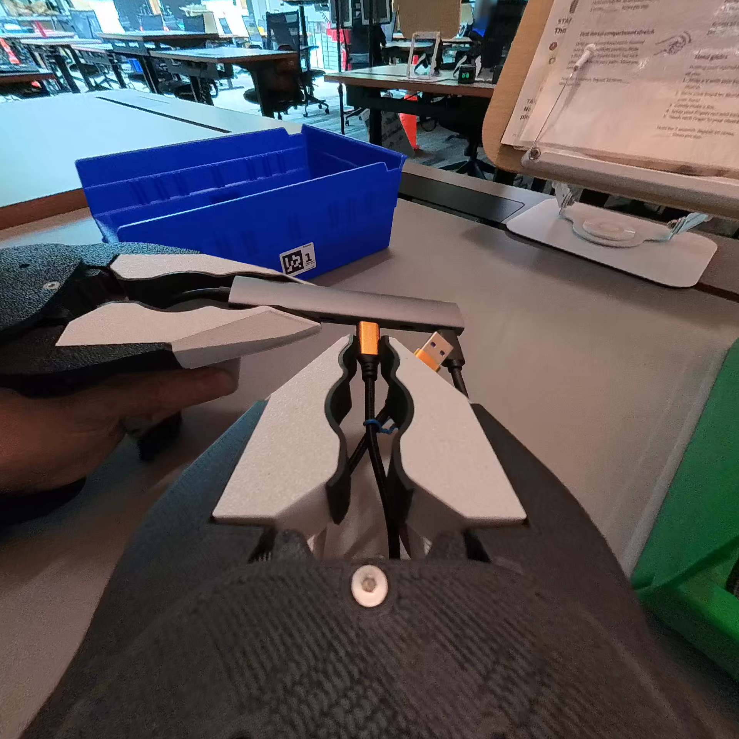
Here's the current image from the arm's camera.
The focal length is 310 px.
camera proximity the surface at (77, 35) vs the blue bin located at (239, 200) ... The blue bin located at (239, 200)
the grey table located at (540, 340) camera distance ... 11.4 inches
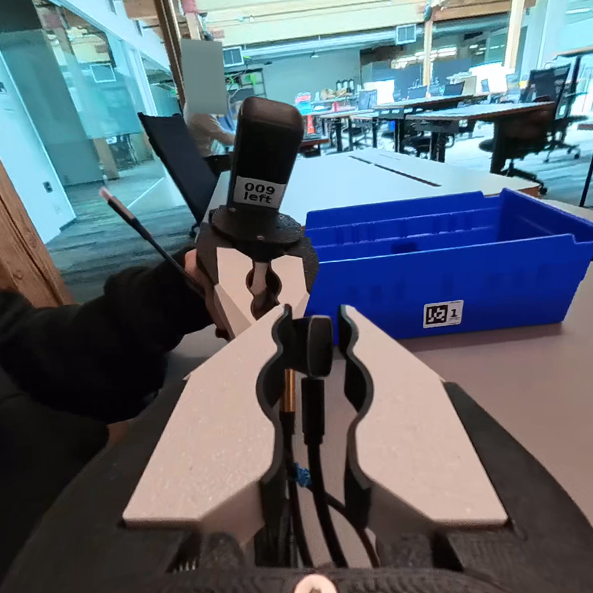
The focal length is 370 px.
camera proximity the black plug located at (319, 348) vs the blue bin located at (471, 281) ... The black plug
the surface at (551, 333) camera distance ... 14.6 inches
